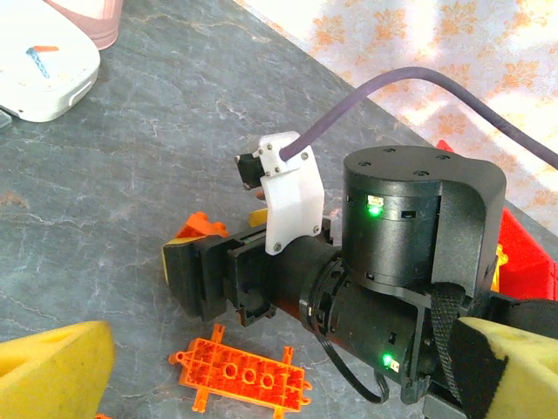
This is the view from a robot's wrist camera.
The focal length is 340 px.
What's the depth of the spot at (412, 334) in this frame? 6.1 inches
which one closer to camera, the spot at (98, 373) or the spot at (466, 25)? the spot at (98, 373)
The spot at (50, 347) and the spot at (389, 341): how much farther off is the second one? 3.4 inches
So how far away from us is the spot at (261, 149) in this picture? 8.5 inches
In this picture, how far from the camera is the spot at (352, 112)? 21.5 inches
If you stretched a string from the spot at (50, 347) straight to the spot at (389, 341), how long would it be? 5.5 inches
